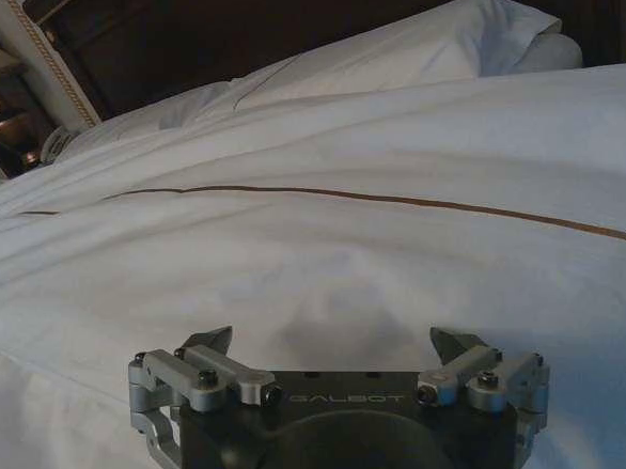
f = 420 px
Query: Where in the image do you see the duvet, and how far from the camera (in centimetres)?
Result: (349, 236), 27 cm
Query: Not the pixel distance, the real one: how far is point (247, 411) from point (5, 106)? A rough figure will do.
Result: 246 cm.
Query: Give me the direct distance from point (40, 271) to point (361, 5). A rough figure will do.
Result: 95 cm.
